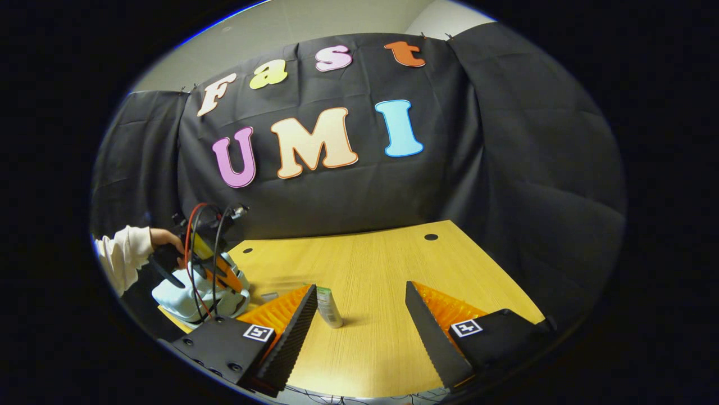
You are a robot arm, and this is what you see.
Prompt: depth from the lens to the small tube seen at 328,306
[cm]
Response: 27.3 centimeters

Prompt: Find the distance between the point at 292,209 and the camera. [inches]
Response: 31.8 inches

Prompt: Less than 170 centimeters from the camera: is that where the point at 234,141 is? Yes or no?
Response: Yes

